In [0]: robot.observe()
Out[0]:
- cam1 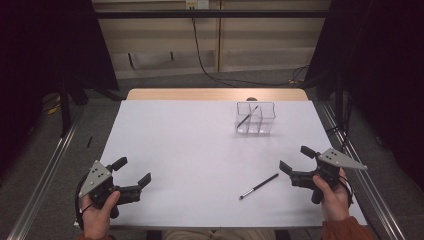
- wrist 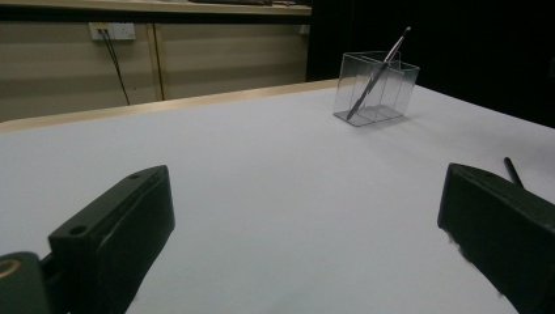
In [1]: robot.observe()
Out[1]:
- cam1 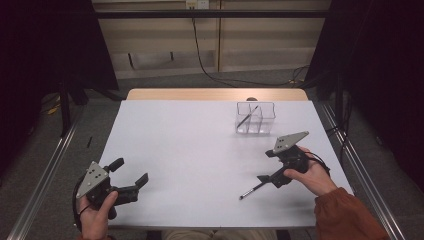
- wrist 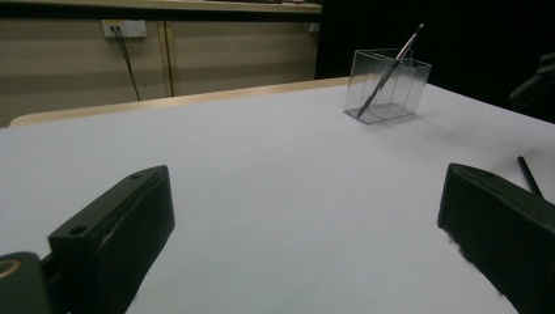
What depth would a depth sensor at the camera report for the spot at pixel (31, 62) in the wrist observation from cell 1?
about 115.2 centimetres
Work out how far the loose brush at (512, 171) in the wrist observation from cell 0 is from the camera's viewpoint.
about 35.8 centimetres
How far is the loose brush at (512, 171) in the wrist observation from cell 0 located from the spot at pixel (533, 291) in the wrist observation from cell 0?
about 38.2 centimetres
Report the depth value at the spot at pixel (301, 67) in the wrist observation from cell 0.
about 193.2 centimetres
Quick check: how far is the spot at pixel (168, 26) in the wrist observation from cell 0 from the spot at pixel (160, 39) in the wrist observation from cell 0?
about 7.4 centimetres
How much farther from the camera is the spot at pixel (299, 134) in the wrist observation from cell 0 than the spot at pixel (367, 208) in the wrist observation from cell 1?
13.5 centimetres
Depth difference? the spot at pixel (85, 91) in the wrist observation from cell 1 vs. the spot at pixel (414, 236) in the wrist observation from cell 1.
about 104.9 centimetres
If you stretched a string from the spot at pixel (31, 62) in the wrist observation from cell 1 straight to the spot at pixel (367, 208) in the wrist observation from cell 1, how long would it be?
about 146.8 centimetres
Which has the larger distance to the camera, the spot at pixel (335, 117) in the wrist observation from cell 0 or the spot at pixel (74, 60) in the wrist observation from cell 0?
the spot at pixel (74, 60) in the wrist observation from cell 0
